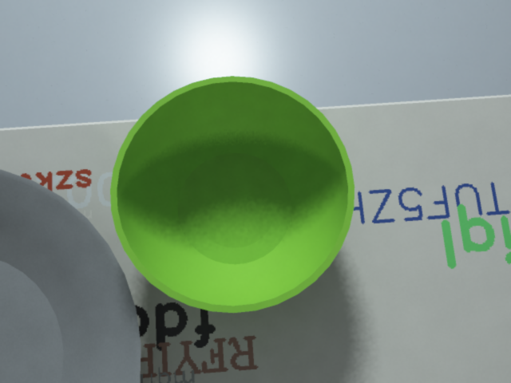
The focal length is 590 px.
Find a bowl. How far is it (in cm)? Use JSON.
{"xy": [232, 194], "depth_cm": 30.7}
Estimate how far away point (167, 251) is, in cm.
28.7
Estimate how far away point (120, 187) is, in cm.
26.9
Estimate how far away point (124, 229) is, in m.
0.263
